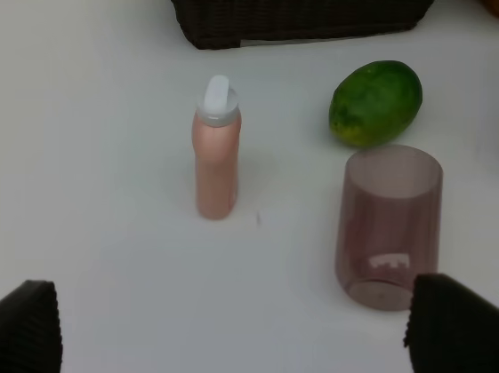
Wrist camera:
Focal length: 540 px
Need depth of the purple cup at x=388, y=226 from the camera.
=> 0.337 m
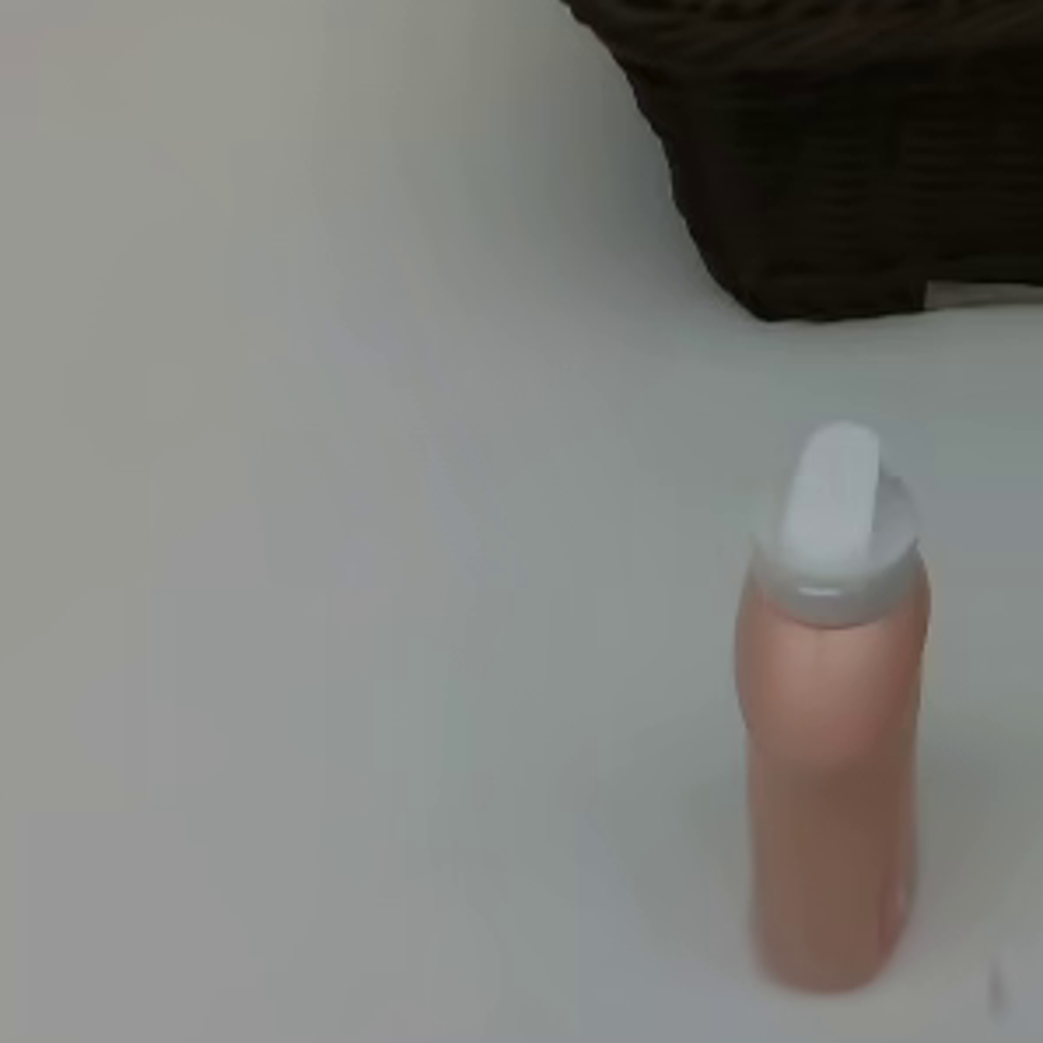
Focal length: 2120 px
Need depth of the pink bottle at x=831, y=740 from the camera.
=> 0.347 m
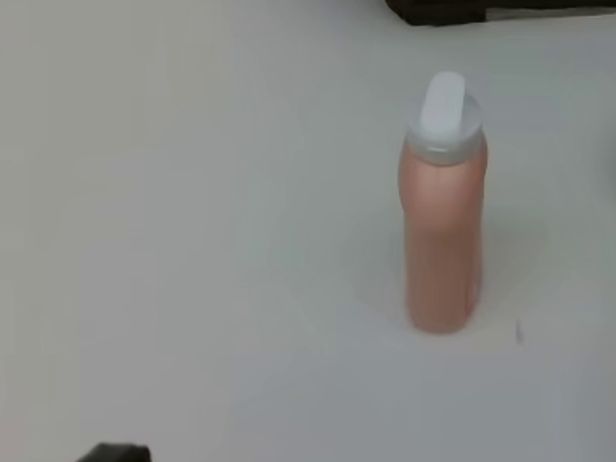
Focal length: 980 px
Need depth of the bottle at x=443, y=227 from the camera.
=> 0.352 m
